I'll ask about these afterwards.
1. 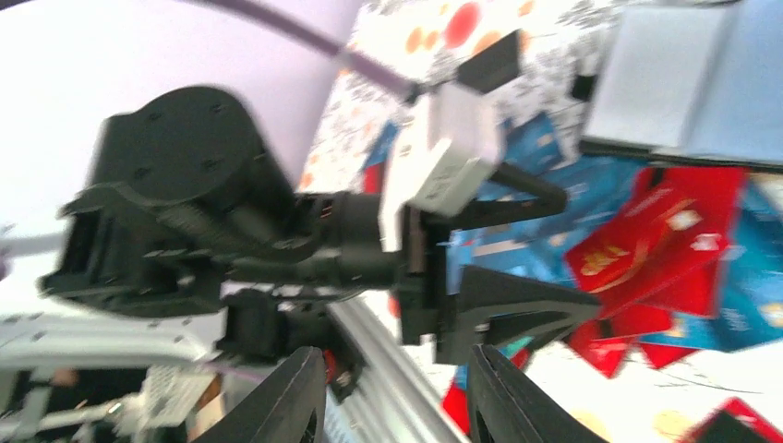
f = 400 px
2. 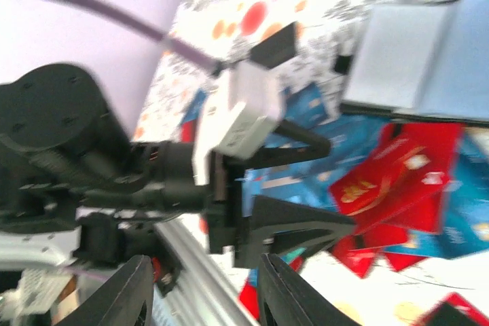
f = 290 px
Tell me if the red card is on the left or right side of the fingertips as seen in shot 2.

Right.

